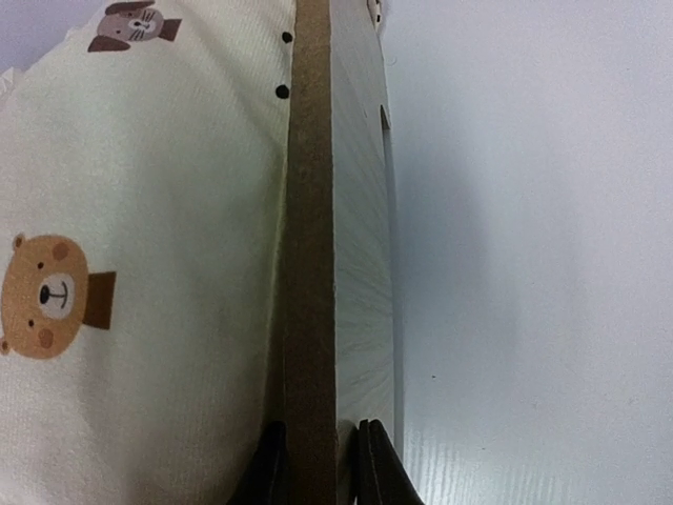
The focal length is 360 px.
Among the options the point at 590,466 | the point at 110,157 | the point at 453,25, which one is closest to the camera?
the point at 110,157

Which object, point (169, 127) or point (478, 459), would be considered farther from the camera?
point (478, 459)

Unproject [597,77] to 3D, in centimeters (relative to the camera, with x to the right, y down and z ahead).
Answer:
(21.2, -13.9, 20.7)

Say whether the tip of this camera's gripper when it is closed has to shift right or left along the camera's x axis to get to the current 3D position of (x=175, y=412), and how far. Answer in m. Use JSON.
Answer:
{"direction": "left", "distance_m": 0.028}

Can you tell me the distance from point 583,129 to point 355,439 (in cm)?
25.3

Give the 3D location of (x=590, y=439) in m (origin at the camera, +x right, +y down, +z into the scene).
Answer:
(0.162, 0.115, 0.163)

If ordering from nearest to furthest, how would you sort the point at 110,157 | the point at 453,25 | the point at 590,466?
1. the point at 110,157
2. the point at 590,466
3. the point at 453,25

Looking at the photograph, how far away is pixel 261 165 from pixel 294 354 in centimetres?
4.3

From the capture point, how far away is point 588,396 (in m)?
0.170

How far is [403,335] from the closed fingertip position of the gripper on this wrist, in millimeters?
130

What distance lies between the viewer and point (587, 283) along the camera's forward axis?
0.610 feet

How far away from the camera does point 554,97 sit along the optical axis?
0.216 m

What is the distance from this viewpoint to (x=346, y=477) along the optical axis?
69 millimetres

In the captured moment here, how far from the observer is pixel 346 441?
0.072m

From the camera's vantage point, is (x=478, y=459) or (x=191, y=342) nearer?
(x=191, y=342)

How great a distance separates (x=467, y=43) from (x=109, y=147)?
284 millimetres

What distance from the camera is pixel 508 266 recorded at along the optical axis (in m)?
0.205

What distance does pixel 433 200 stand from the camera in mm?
228

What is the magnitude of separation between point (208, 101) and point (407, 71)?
22.7 cm

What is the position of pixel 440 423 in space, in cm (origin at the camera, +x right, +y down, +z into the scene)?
(6.7, 10.3, 19.6)

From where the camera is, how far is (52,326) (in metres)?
0.049

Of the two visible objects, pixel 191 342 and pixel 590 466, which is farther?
pixel 590 466

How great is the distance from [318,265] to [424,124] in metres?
0.204

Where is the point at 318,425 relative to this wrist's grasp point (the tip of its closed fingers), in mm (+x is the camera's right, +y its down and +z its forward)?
(-2, -17, -26)

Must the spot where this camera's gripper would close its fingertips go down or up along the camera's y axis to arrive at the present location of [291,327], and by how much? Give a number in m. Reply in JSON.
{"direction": "up", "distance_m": 0.037}

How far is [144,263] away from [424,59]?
271 millimetres

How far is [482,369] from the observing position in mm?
196
